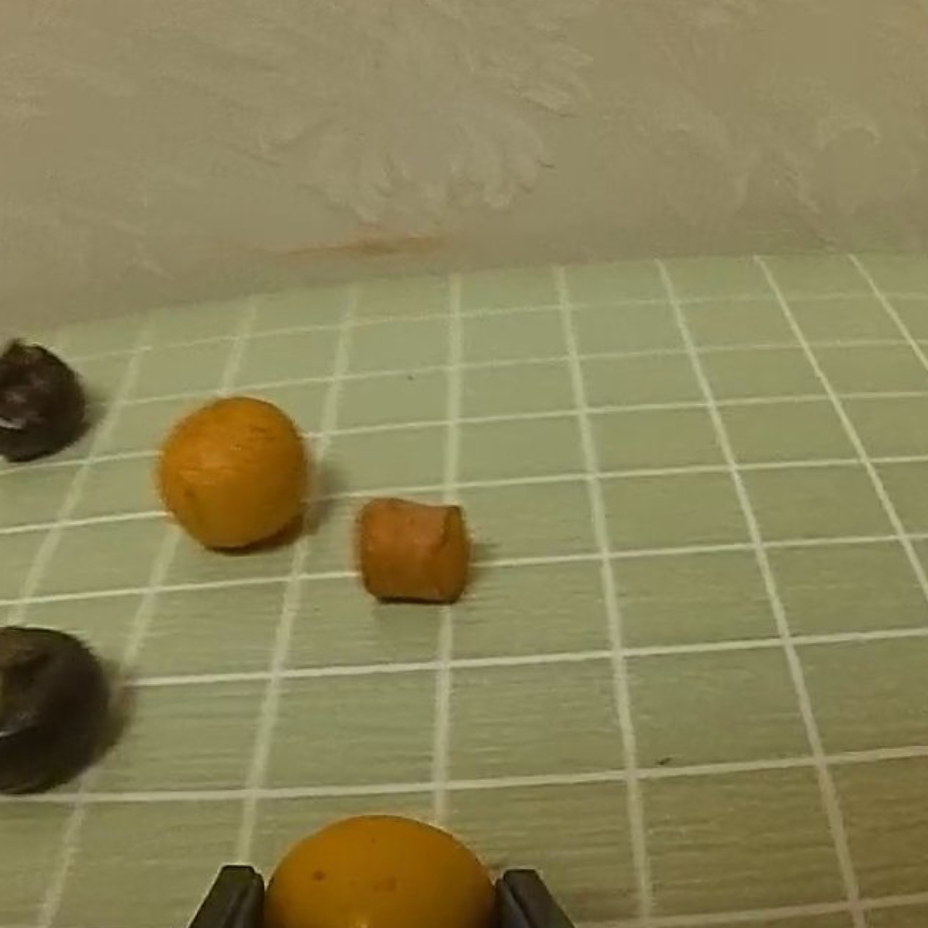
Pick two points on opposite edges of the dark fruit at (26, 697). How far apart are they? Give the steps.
Actual span ≈ 3.6 cm
Opposite edges: (13, 793), (36, 629)
Apparent span = sqrt((36 - 13)^2 + (793 - 629)^2) = 166 px
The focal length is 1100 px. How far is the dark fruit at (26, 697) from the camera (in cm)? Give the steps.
Depth = focal length * actual span / apparent span = 1100 * 3.6 / 166 = 23.9 cm
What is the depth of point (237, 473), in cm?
26.6
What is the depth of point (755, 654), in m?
0.229
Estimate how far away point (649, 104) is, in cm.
37.1
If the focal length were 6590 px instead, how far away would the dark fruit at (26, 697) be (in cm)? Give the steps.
Depth = focal length * actual span / apparent span = 6590 * 3.6 / 166 = 142.9 cm
